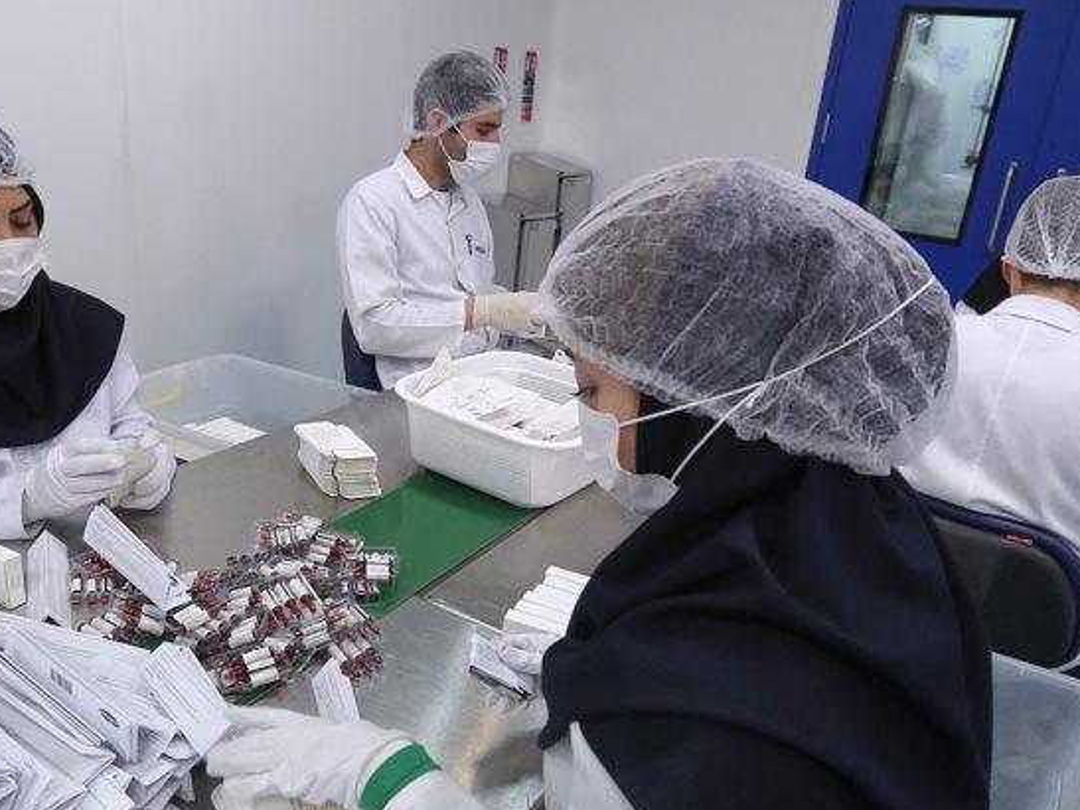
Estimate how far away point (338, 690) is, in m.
1.275
